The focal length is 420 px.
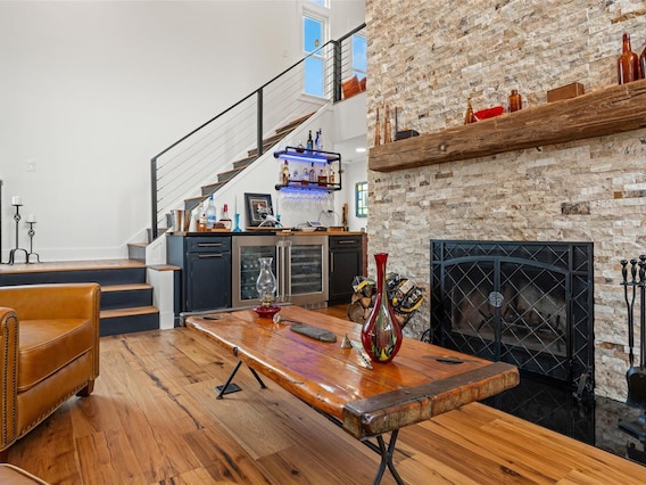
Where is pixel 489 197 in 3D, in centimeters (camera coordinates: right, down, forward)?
(118, -32, 293)

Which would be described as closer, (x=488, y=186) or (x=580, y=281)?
(x=580, y=281)

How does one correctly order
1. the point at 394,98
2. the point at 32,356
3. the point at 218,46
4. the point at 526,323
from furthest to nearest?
the point at 218,46 → the point at 394,98 → the point at 526,323 → the point at 32,356

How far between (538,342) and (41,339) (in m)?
2.82

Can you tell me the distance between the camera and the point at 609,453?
1.76 m

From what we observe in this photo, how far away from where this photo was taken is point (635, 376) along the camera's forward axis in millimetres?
1976

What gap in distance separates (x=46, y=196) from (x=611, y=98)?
222 inches

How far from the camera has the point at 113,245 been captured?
17.9 feet

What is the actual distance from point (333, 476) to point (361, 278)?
7.63 ft

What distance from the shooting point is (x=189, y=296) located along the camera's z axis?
14.3 ft

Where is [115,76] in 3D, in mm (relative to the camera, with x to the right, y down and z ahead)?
(-2712, -2163, 5480)

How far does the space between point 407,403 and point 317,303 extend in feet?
13.7

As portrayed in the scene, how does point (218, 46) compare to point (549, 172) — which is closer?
point (549, 172)

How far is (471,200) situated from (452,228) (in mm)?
257

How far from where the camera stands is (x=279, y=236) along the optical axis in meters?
4.91

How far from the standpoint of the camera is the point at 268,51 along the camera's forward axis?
269 inches

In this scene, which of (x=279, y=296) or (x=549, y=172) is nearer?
(x=549, y=172)

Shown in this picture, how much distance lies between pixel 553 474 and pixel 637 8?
94.7 inches

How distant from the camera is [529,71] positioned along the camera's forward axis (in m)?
2.74

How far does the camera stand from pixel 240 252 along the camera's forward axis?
4681mm

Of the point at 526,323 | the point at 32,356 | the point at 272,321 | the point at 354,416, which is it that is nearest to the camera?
the point at 354,416

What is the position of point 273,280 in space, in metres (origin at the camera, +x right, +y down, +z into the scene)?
(-0.28, 0.22, 2.38)

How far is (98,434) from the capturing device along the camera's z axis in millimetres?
2019
